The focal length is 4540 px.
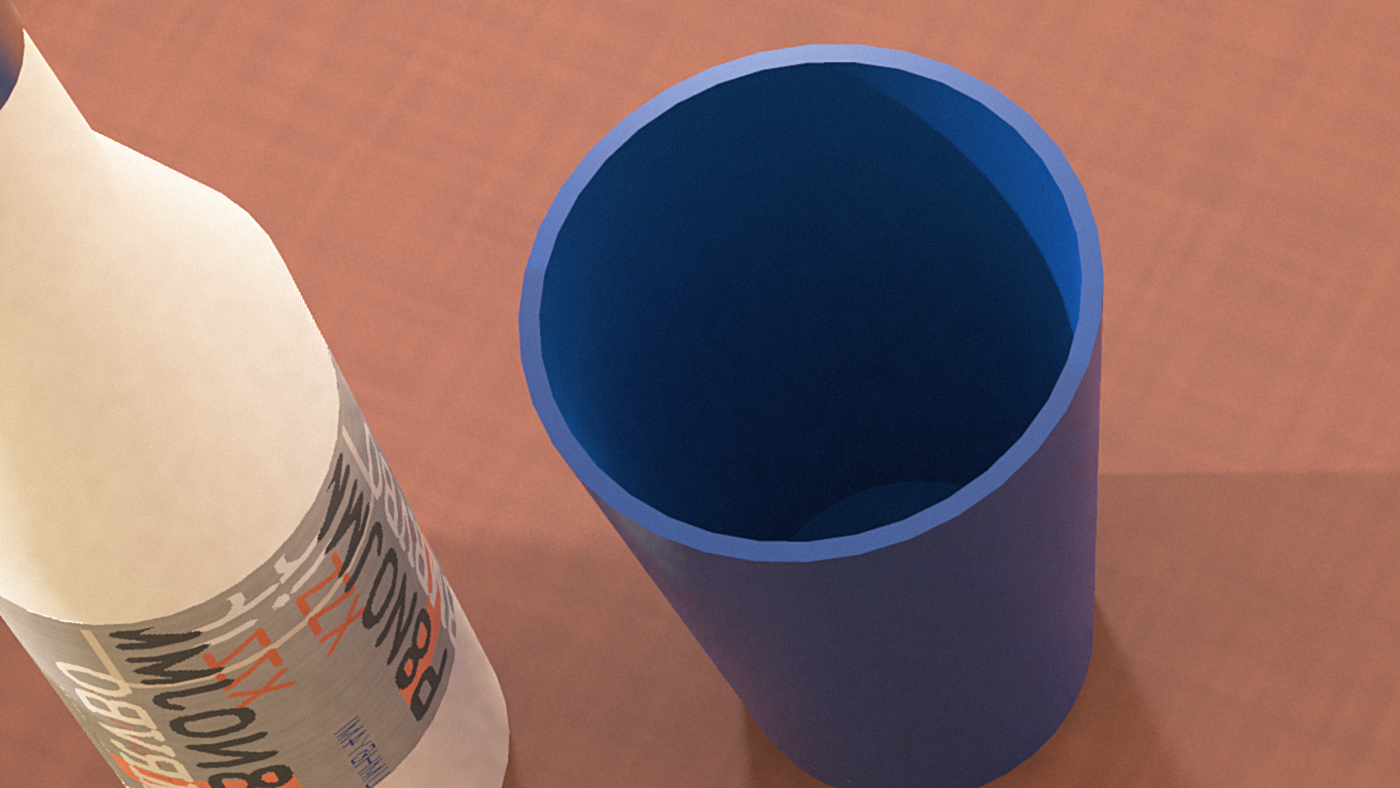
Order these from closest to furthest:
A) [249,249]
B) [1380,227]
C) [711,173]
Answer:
[249,249]
[711,173]
[1380,227]

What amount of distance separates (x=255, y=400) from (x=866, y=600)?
3.56 inches

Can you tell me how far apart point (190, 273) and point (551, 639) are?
0.163 meters

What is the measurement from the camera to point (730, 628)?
25.79 inches

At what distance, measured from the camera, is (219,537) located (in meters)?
0.618

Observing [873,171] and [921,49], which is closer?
[873,171]

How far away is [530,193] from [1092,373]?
180mm

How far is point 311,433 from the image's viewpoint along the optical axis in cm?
62.7

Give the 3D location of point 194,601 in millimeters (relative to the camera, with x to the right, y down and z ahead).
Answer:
(-70, 29, 628)

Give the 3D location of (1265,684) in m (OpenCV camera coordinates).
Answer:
(0.090, 0.046, 0.720)

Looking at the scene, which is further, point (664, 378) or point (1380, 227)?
point (1380, 227)

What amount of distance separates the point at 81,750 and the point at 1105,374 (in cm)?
18.1

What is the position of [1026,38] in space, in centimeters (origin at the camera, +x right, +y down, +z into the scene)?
(5.6, -6.1, 78.5)

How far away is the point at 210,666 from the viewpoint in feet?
2.114

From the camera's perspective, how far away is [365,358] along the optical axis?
778 millimetres

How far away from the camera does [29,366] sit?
587 millimetres

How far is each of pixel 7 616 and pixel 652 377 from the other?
10.5cm

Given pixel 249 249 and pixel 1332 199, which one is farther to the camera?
pixel 1332 199

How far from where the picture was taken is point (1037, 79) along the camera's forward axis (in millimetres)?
780

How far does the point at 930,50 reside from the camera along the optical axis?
0.787 m

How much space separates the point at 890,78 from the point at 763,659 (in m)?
0.087

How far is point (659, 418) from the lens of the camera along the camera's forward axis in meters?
0.691

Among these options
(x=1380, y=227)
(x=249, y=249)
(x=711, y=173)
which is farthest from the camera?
(x=1380, y=227)
